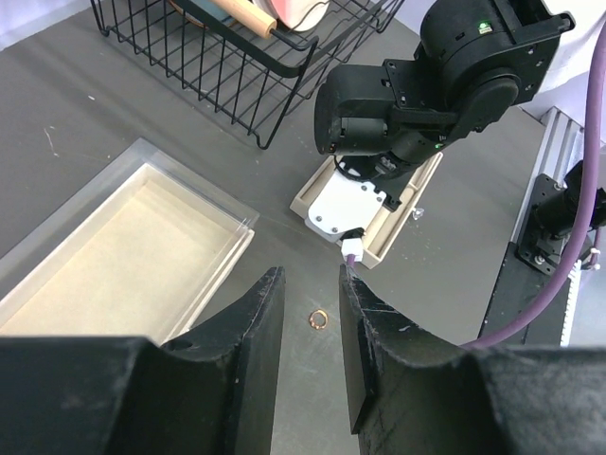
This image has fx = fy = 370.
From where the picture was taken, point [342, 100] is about 260 millimetres away.
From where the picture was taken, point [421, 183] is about 537 millimetres away.
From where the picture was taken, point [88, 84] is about 470 millimetres away.
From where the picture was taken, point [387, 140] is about 293 millimetres away.
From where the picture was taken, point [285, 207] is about 481 millimetres away.
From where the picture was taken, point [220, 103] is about 517 millimetres away.
